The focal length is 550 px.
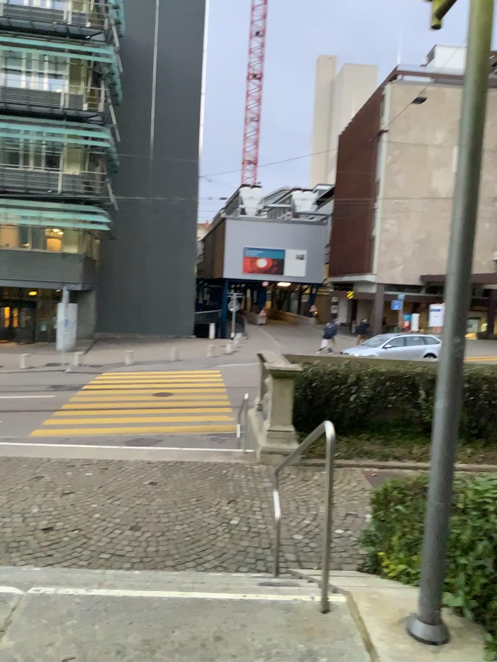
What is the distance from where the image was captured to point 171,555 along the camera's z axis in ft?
14.3

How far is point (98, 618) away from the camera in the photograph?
2.66 meters

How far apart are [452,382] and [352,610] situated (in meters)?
1.32

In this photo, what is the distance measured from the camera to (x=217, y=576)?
321cm

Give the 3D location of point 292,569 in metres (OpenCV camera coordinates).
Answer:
(0.38, 2.06, 4.62)

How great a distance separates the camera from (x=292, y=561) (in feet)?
15.5

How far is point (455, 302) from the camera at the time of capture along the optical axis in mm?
2555

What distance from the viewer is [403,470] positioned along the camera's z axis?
14.8 feet

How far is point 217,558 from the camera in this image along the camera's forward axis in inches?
177

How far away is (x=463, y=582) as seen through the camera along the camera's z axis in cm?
301

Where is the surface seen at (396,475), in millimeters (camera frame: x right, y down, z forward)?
(1217, 1247, 4512)

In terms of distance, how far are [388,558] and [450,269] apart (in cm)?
230

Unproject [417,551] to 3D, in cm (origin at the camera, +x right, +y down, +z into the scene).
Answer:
(116, 156, 379)

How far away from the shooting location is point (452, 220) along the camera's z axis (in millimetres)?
2553
